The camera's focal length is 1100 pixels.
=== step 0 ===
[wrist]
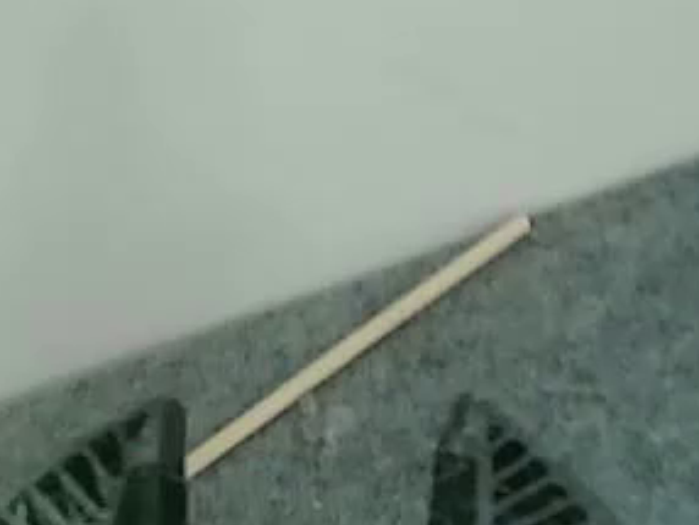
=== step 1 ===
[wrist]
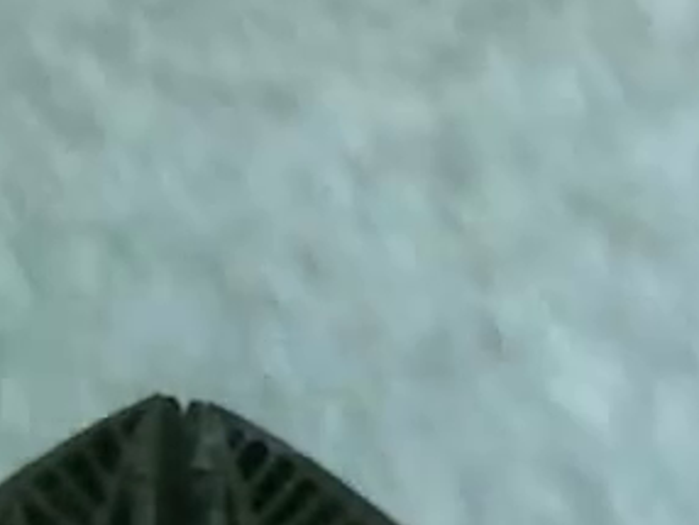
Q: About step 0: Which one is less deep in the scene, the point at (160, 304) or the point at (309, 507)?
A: the point at (309, 507)
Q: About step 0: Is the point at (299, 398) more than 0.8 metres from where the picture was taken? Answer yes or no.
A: no
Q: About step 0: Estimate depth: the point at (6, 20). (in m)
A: roughly 0.261 metres
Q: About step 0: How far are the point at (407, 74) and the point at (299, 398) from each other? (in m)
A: roughly 0.099 metres
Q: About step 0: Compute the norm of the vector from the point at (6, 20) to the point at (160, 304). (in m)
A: roughly 0.113 metres
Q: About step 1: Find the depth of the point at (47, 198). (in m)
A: roughly 0.127 metres
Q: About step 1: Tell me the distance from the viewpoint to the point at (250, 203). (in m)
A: roughly 0.126 metres
